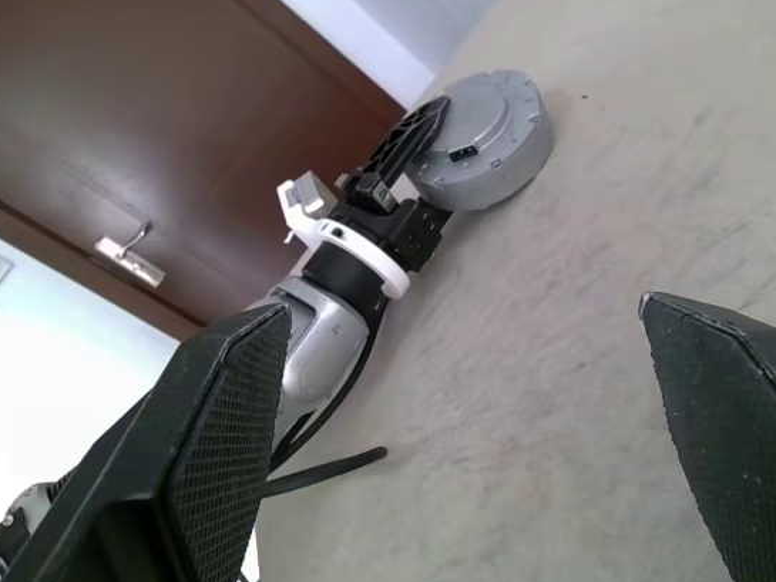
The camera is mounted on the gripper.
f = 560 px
* **the lid at column 484, row 138 tip-to-tip length (centimetres):** 10
* **the lid at column 484, row 138 real width (centimetres):** 7
* **the lid at column 484, row 138 z-depth (centimetres):** 33
